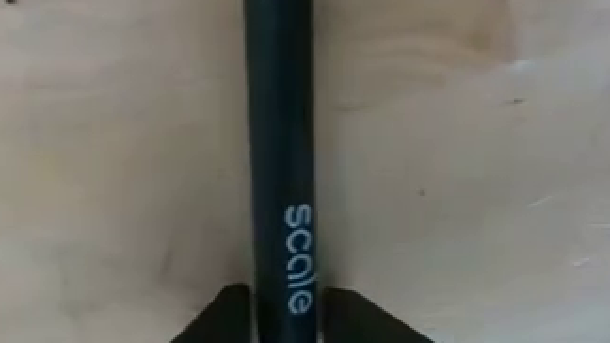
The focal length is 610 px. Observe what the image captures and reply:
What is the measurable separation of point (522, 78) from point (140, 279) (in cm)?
6.5

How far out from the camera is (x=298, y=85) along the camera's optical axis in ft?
0.279

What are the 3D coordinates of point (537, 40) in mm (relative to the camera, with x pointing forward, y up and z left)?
(92, 18, -33)

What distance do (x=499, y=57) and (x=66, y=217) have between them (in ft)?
0.222

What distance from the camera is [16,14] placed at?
0.082m

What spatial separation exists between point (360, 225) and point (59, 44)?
0.169 feet

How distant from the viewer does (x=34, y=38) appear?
8.3cm

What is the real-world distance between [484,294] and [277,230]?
0.037 m

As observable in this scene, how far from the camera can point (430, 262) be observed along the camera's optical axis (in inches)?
3.92

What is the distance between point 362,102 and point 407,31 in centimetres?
1.2

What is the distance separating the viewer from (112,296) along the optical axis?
95mm

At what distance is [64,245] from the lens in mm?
91

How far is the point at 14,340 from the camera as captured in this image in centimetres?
9.4

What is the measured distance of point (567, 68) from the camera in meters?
0.094

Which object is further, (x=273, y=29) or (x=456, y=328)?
(x=456, y=328)

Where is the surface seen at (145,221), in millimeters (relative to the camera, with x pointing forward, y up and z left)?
(92, -8, 24)

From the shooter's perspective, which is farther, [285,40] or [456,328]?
[456,328]

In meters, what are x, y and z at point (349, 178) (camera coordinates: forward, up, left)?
(0.094, -0.001, -0.006)

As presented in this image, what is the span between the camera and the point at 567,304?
105mm
